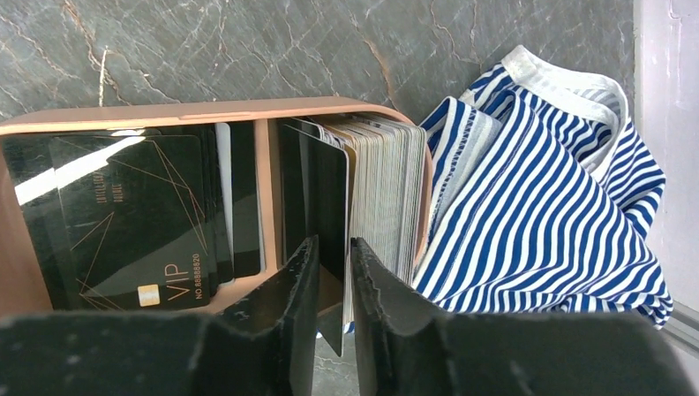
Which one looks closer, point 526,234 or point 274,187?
point 274,187

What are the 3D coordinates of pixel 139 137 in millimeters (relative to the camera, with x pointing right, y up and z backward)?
(-83, 24, -148)

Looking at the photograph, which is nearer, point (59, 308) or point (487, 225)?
point (59, 308)

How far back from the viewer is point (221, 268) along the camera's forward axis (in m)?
0.19

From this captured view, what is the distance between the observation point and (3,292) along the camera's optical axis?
0.473 ft

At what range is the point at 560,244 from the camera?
23.7 cm

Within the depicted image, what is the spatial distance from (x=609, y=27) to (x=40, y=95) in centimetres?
31.8

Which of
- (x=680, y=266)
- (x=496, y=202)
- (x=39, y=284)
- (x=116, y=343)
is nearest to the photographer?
(x=116, y=343)

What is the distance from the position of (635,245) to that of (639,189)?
0.228 feet

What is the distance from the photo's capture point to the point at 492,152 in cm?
20.3

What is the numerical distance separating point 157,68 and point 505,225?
19.8 cm

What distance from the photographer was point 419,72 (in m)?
0.21

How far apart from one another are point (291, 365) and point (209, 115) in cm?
9.5

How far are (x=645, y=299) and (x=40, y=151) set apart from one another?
14.44 inches

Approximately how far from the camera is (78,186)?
0.15 metres

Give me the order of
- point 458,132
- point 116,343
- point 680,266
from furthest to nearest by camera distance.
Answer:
point 680,266
point 458,132
point 116,343

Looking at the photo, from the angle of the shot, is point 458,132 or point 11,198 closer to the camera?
point 11,198

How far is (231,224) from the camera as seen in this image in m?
0.18

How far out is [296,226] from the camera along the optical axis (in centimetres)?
18.3

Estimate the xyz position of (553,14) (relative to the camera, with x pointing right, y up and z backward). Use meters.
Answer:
(0.122, 0.109, -0.231)

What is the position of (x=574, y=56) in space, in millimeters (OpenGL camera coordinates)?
(144, 91, -248)

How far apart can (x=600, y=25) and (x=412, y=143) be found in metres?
0.19

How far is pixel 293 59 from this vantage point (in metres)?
0.18
